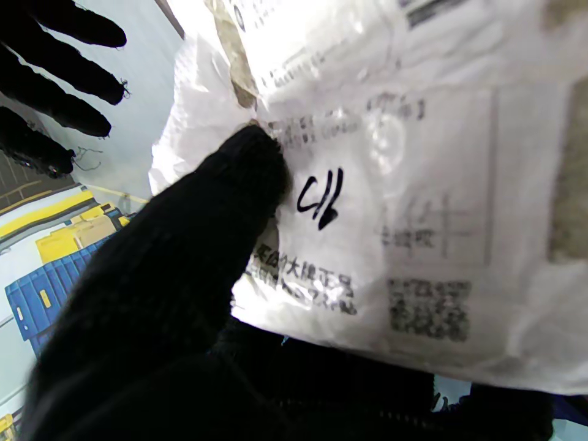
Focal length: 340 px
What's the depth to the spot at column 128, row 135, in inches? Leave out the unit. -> 26.2
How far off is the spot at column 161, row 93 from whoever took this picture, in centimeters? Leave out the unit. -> 70.8
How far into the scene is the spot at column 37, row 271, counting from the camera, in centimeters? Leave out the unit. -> 52.5
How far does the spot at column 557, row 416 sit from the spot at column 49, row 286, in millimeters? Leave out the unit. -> 617
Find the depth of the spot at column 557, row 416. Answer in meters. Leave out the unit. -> 0.190
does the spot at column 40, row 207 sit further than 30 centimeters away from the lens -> Yes
